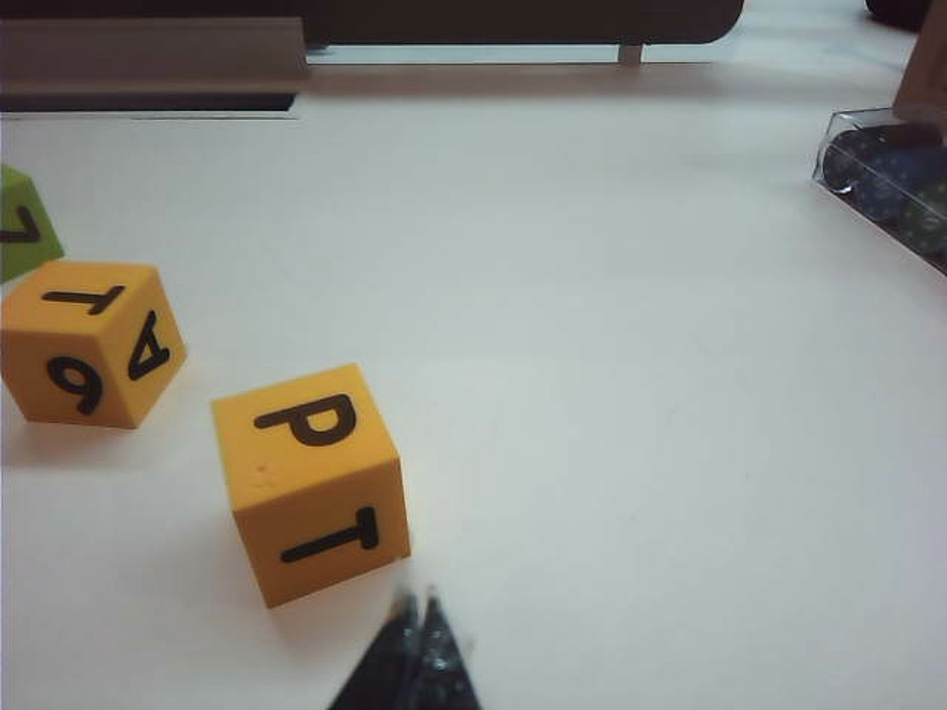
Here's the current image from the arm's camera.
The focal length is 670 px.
Verify: TCP axis passes within 0.04 m of the yellow block at (307, 450). (Y/N)
Answer:
N
Does the yellow-orange block at (93, 348) lie closer than 0.11 m to the tips of the claw? (Y/N)
Answer:
N
How far across, left or right, is the green block at (27, 235) from the jaws?
Answer:
left by 0.252 m
How far is the green block at (27, 235) from me, looking through this camera?
Answer:
0.379 m
What advance is still needed to bring the fingertips level with the yellow block at (307, 450)?
Answer:
0.100 m
